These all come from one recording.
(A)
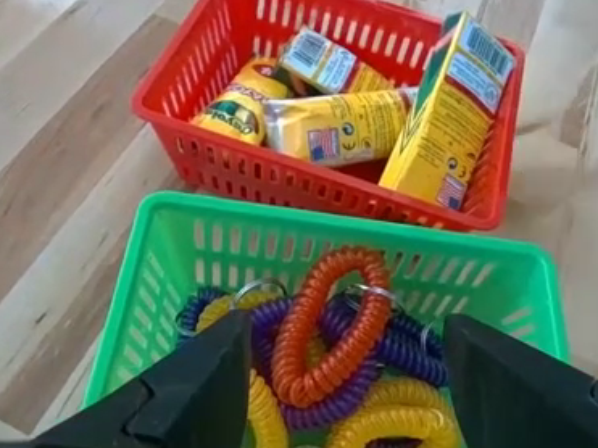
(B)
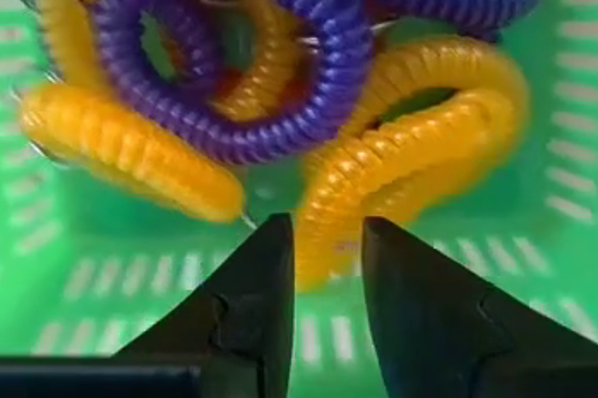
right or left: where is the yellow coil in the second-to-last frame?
Right.

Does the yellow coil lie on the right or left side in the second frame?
Left.

